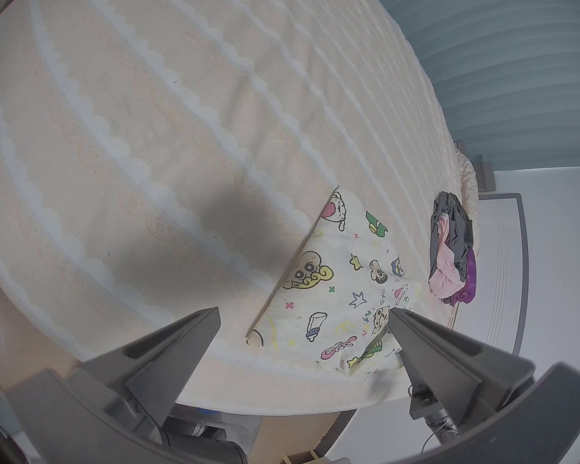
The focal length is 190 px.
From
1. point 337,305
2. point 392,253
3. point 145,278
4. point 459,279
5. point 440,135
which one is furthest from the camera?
point 440,135

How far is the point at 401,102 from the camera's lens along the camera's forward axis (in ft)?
1.230

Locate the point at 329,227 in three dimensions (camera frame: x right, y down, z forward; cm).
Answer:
(4.2, -0.4, 19.6)

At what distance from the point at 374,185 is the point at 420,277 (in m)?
0.327

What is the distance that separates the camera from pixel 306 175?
20.6cm

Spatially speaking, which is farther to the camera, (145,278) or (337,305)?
(337,305)

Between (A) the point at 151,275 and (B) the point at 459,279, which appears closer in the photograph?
(A) the point at 151,275

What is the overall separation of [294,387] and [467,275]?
2.274 feet

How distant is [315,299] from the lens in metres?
0.172

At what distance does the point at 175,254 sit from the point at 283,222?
10.6cm

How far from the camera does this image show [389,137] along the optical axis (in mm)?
322

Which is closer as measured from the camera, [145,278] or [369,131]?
[145,278]

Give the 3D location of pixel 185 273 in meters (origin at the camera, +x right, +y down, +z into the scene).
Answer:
(-0.085, 0.034, 0.139)

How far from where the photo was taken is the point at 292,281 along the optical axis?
173 mm

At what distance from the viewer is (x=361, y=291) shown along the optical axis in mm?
197

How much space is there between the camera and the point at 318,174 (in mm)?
217

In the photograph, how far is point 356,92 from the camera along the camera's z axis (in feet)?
0.856

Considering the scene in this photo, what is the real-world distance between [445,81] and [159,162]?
1599 millimetres

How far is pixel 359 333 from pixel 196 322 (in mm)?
204

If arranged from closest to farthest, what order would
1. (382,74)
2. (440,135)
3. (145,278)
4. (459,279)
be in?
1. (145,278)
2. (382,74)
3. (459,279)
4. (440,135)

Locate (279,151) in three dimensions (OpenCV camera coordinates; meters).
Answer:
(-0.012, -0.085, 0.186)

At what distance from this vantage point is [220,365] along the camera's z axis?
15.3 centimetres

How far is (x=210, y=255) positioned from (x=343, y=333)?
0.168 meters
